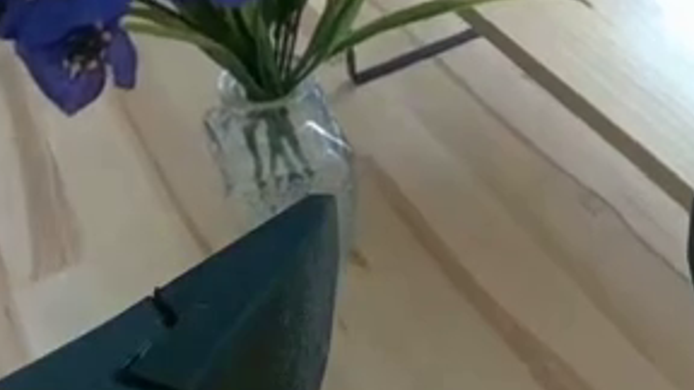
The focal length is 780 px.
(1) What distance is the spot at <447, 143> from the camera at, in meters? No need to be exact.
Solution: It's about 0.52 m away.
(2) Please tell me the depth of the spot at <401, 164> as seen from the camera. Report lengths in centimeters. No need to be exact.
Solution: 51 cm from the camera.
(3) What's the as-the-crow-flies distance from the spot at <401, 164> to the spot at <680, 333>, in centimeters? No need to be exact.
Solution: It comes to 20 cm.
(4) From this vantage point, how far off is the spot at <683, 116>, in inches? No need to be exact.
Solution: It's roughly 12 in from the lens.
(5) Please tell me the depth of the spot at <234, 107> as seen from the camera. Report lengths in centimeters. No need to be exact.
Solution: 37 cm from the camera.
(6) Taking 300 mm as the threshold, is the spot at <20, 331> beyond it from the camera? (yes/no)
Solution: yes
